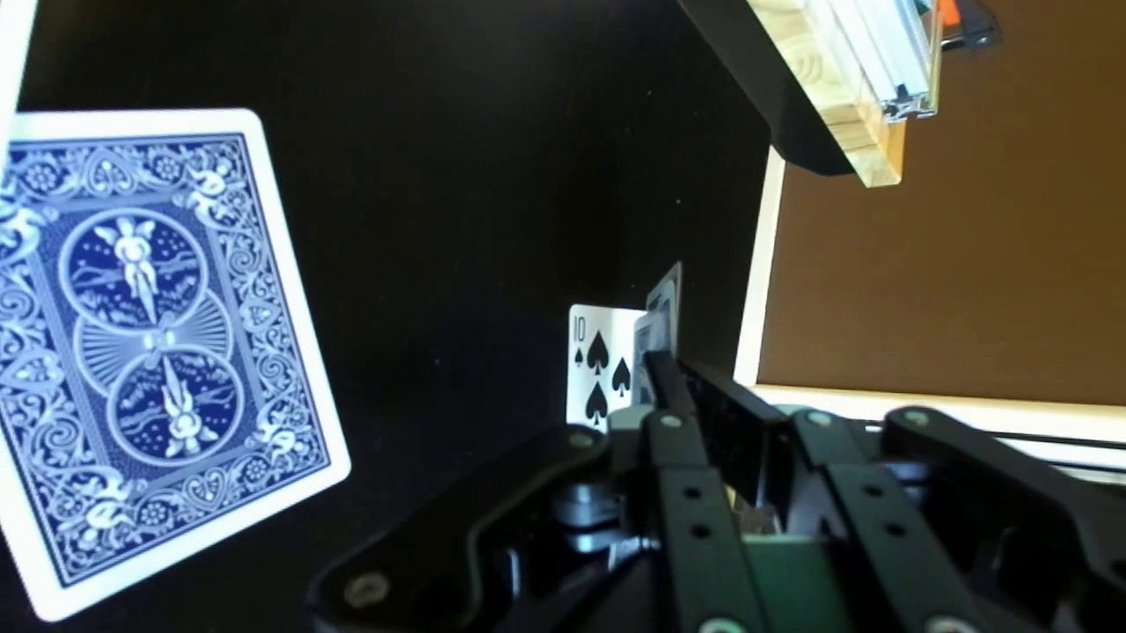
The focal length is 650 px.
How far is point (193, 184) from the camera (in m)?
0.136
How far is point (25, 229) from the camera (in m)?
0.115
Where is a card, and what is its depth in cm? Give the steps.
Pixel: (170, 438)
Edges: (75, 113), (190, 554)
Apparent size = √((190 − 75)² + (554 − 113)²) = 456 px
True size ≈ 8.9 cm
Depth = focal length × true size ÷ apparent size = 650 × 8.9 ÷ 456 = 12.7 cm
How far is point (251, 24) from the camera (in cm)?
14.6
